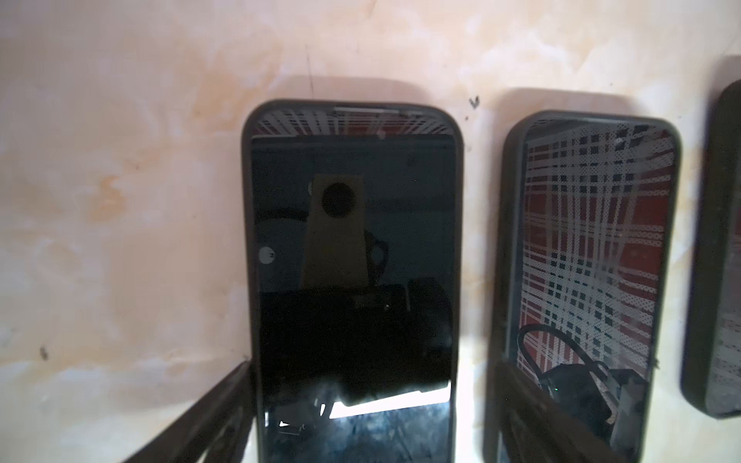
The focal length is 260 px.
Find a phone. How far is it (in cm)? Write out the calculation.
Pixel: (361, 396)
Edges: (248, 281), (459, 280)
Apparent size = sqrt((459 - 248)^2 + (281 - 280)^2) = 211 px
Real size: about 7.4 cm
Distance from the camera = focal length * real size / apparent size = 260 * 7.4 / 211 = 9.1 cm
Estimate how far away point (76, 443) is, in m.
0.09
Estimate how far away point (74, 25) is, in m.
0.08
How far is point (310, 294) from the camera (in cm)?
8.9
